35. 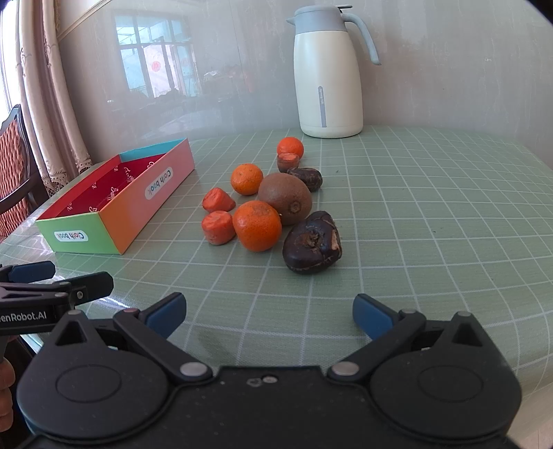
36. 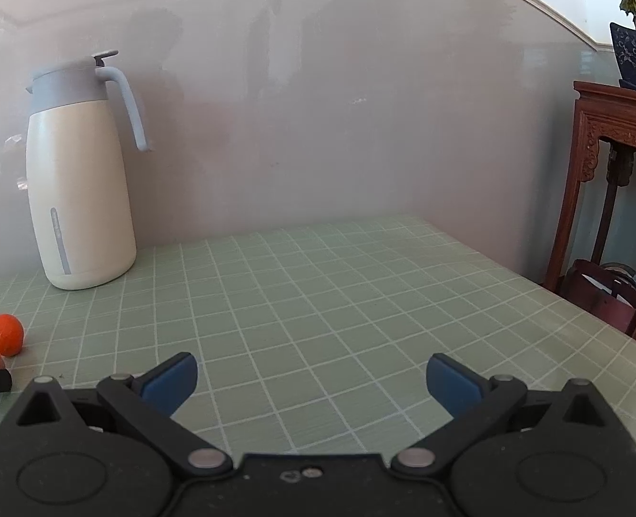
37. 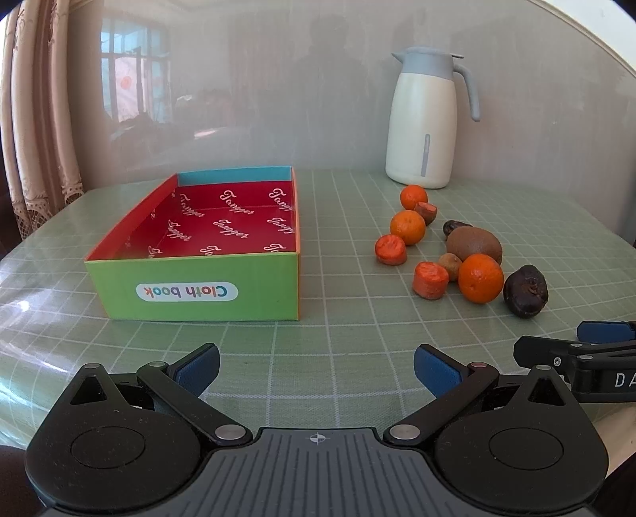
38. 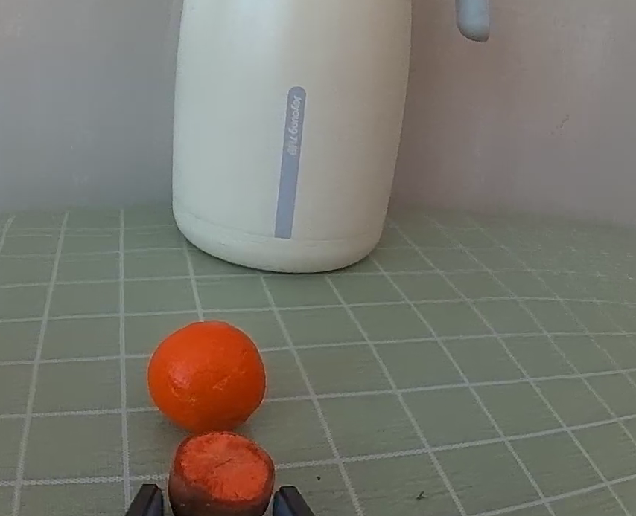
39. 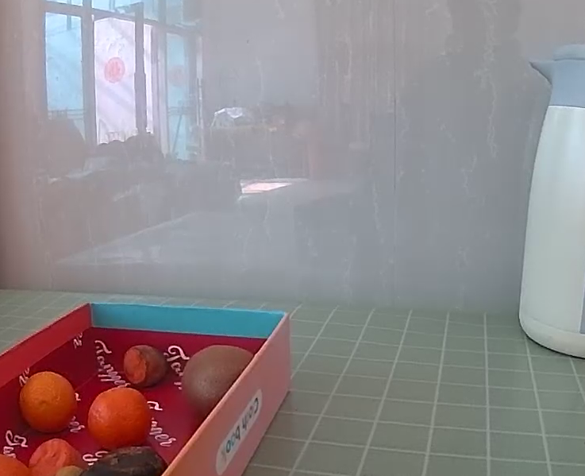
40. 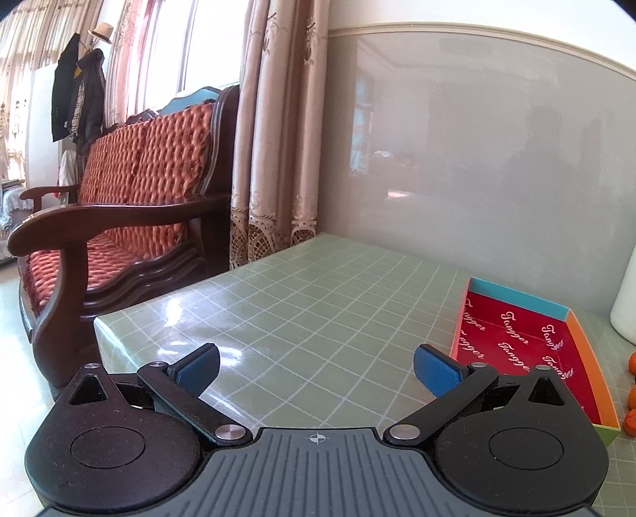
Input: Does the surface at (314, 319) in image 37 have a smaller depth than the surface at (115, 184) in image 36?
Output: Yes.
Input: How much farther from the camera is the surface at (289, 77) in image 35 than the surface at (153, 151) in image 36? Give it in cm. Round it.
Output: 7 cm.
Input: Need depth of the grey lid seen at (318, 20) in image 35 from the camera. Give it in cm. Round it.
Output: About 32 cm.
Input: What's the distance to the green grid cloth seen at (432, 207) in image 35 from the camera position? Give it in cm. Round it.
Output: About 23 cm.
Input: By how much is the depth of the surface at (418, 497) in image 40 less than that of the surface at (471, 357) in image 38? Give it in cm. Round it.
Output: 21 cm.
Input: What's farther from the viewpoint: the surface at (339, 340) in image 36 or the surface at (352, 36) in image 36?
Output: The surface at (352, 36) in image 36.
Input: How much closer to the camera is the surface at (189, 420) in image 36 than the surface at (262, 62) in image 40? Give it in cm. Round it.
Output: 33 cm.
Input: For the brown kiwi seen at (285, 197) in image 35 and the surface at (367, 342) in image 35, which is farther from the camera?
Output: The brown kiwi seen at (285, 197) in image 35.
